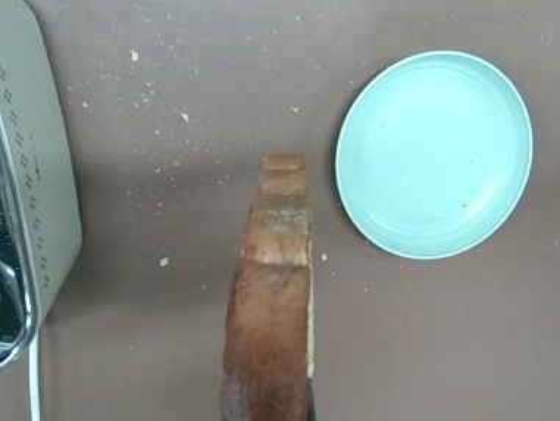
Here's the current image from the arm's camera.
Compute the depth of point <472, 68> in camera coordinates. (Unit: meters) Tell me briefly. That's 0.51 m.
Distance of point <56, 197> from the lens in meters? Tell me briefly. Depth: 0.42 m.
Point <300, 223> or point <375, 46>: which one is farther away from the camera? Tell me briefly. point <375, 46>
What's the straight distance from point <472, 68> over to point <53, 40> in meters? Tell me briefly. Estimated: 0.36 m.
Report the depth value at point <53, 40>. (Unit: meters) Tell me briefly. 0.47 m, roughly.
